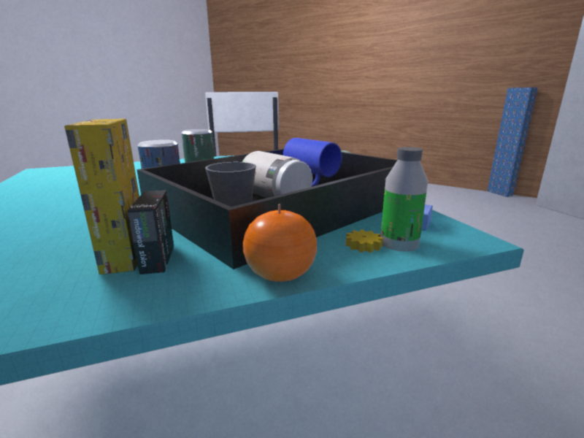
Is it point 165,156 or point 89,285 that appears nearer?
point 89,285

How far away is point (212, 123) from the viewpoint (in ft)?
6.514

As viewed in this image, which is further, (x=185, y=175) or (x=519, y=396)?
(x=519, y=396)

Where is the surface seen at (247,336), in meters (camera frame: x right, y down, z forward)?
(-0.163, 0.433, 1.249)

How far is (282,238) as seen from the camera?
0.338m

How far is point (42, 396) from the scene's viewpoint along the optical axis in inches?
39.55

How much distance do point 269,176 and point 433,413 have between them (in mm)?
832

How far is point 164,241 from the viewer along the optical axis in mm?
406

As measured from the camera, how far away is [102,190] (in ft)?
1.192

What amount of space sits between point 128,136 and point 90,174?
9.0 cm

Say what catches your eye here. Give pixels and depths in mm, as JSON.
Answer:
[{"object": "bottle", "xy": [404, 201], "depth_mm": 423}, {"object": "gear", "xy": [363, 241], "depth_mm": 447}, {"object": "cup", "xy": [231, 182], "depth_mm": 547}, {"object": "box", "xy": [106, 189], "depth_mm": 364}]

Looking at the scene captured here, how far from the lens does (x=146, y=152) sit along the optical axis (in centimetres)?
63.0

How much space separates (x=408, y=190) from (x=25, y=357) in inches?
16.42

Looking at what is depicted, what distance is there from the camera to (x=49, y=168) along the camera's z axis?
96.5cm

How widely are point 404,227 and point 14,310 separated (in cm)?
43.5

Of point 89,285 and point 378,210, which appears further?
point 378,210

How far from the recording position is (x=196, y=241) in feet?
1.529

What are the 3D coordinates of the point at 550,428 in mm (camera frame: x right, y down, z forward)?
(687, 557, 897)
